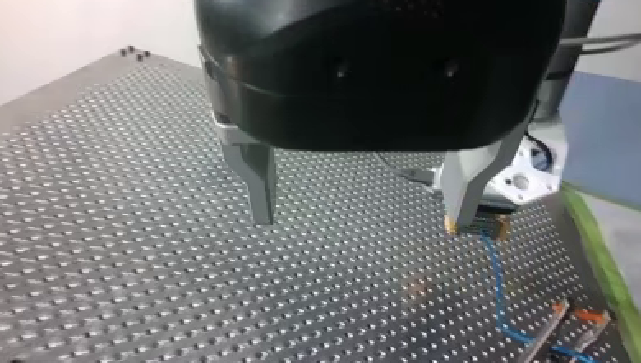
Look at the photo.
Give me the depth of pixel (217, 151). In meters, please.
Approximately 0.683 meters
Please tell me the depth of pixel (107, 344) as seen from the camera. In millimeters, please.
Approximately 382 millimeters
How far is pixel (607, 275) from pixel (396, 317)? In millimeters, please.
Approximately 353 millimeters
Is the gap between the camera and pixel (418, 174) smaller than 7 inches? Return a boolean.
False
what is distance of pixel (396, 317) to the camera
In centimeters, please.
Approximately 48.8 centimeters
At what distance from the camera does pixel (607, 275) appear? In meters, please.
Approximately 0.662 meters
